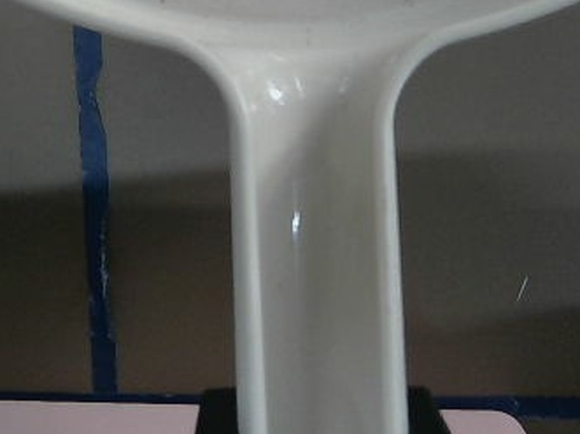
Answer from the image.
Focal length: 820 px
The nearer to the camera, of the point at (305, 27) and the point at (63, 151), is the point at (305, 27).
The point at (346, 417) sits 14 centimetres from the camera.
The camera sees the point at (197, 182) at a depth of 30 centimetres.
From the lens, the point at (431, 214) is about 31 centimetres away.
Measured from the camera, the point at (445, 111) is 29 centimetres away.
